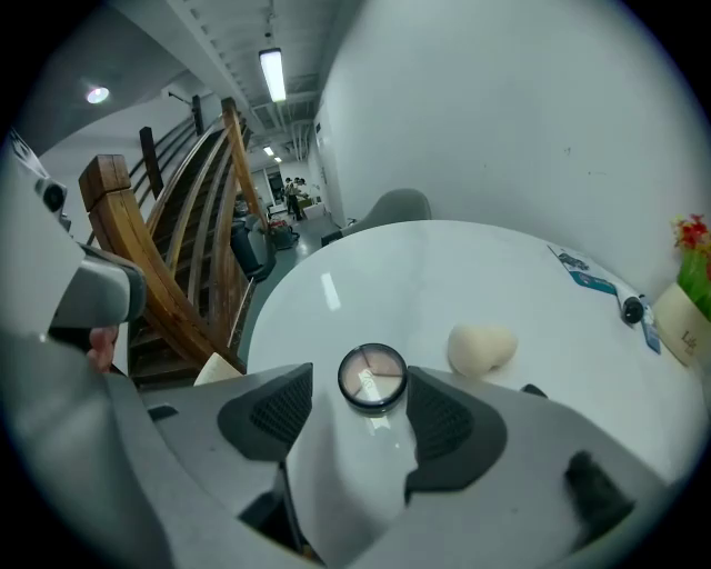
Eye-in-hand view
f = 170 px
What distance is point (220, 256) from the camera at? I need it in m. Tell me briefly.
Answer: 1.168 m, roughly.
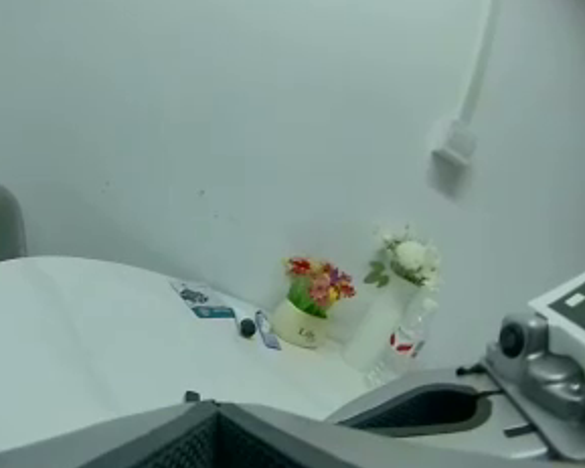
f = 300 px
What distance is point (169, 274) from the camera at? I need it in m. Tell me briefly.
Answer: 0.737 m, roughly.
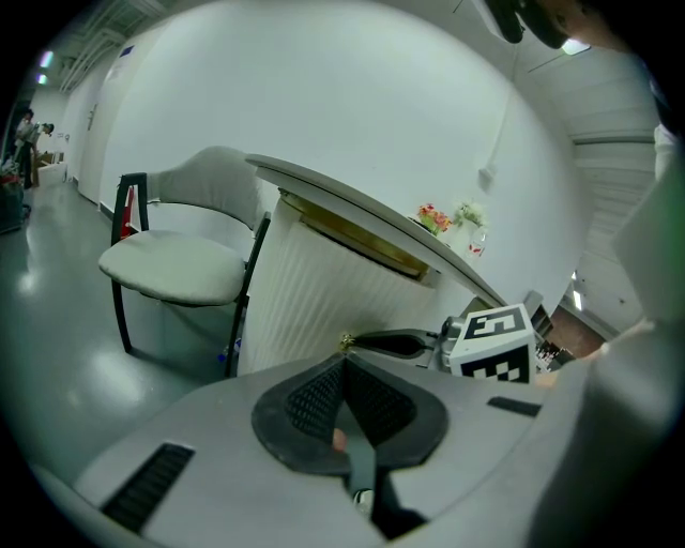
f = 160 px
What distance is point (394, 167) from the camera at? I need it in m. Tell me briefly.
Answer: 0.636 m, roughly.
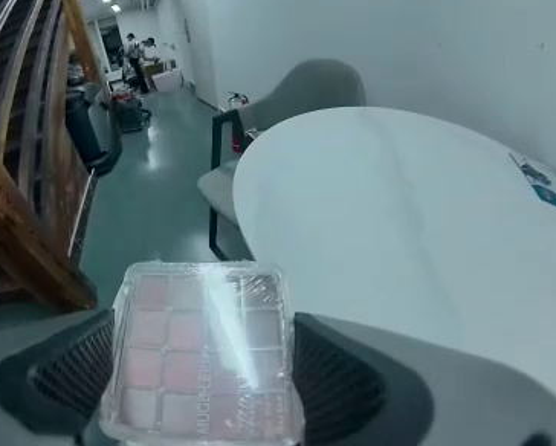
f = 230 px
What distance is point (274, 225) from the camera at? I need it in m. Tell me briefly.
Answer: 0.228 m, roughly.
